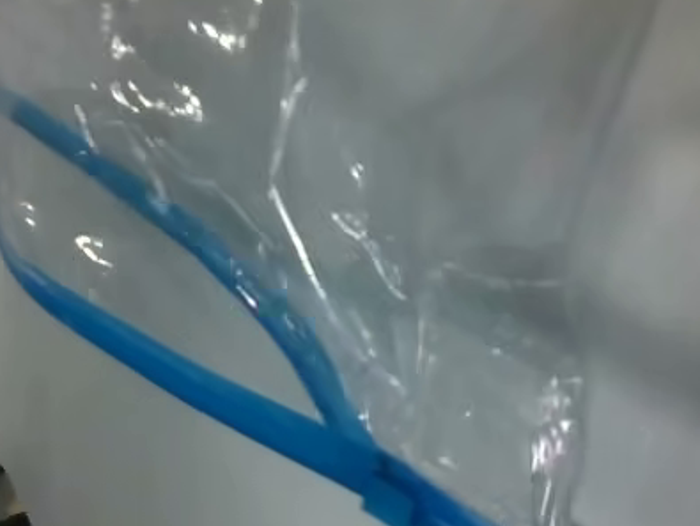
How much is the distance from the small blue slider located at 390,500 to the spot at pixel 234,174, in cm? 15.3cm
what depth is the small blue slider located at 390,500 at
Give it in cm. 18.9cm
How far apart, point to point, are the spot at pixel 553,39 and the spot at pixel 576,50, in cm? 0.7cm
Which is the more faraway one, the spot at pixel 567,220 or the spot at pixel 298,197? the spot at pixel 298,197
Of the spot at pixel 479,87 and the spot at pixel 234,174, which sits deeper in the scene? the spot at pixel 234,174
Estimate the real-world distance between the spot at pixel 567,220 and the spot at pixel 479,87. Give it in cm. 4.0cm
